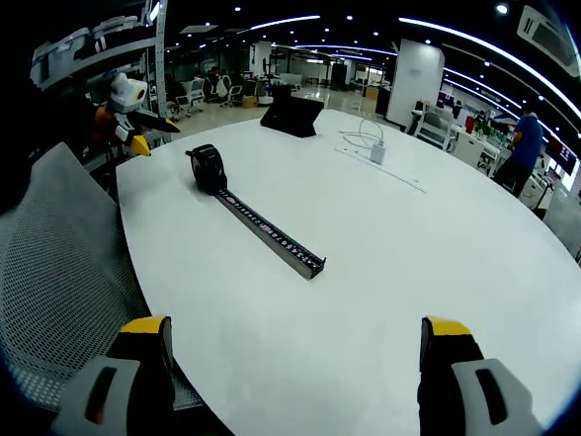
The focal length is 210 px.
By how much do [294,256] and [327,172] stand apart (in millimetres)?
278

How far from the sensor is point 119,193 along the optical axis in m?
0.389

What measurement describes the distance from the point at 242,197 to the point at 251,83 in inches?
204.10

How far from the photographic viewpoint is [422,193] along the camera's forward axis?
17.82 inches

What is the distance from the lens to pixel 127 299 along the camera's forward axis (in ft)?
0.682

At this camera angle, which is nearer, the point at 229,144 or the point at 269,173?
the point at 269,173

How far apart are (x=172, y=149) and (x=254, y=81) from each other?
189.45 inches

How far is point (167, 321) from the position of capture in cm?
9.7

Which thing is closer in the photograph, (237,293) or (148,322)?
(148,322)

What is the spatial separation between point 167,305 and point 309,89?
21.287 ft

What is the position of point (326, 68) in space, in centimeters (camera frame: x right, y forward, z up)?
(113.0, 532.0, 469.5)

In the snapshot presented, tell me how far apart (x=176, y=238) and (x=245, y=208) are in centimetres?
12.6

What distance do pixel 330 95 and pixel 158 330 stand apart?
625.5 centimetres

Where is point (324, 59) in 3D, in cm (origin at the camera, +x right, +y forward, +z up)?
(108.4, 524.4, 505.0)

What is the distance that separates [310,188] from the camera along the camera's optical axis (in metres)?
0.421

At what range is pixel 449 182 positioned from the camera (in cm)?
53.2

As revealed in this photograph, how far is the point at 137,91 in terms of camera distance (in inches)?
10.79

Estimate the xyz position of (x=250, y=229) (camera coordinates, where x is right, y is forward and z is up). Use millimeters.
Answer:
(-61, 318, -18)

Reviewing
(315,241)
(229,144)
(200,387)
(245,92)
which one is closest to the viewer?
(200,387)

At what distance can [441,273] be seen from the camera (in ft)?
0.868

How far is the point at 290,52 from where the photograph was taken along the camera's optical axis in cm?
511.6

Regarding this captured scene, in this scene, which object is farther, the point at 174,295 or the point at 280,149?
the point at 280,149

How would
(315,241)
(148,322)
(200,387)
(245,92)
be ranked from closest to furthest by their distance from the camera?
1. (148,322)
2. (200,387)
3. (315,241)
4. (245,92)
